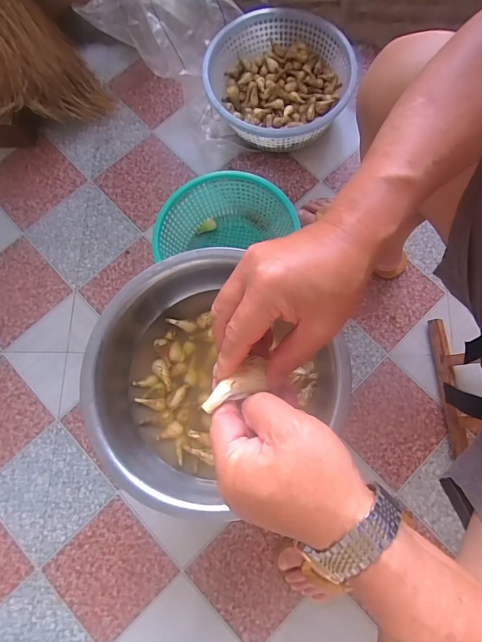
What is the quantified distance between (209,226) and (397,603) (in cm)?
76.1

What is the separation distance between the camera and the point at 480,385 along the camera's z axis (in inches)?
26.24

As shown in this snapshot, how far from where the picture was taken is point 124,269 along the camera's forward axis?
0.85 meters

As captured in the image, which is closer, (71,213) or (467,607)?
(467,607)

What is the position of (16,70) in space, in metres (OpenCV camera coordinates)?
(-0.459, -0.526, 0.841)

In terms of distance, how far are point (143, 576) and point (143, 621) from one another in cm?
6.8

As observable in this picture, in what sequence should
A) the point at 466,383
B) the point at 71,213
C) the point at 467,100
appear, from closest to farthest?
the point at 467,100 → the point at 466,383 → the point at 71,213

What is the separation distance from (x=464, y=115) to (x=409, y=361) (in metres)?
0.57

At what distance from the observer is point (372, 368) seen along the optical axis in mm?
748

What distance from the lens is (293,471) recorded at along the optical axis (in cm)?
22.0

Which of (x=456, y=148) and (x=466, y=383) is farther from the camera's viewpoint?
(x=466, y=383)

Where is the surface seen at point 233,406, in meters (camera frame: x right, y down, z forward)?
(-0.003, 0.062, 0.278)

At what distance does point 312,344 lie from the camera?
267mm

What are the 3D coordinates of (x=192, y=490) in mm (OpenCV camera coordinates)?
(-57, 221, 508)

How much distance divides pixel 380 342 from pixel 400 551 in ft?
1.96

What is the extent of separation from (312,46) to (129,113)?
46.5 cm

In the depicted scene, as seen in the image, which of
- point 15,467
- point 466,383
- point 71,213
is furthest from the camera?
point 71,213

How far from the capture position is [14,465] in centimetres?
78.9

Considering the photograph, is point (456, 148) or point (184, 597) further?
point (184, 597)

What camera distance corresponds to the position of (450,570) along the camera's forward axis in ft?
0.70

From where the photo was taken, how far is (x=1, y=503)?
2.552 feet

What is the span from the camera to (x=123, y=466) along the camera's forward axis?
49.3 centimetres

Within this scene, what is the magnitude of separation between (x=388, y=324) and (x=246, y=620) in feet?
2.01
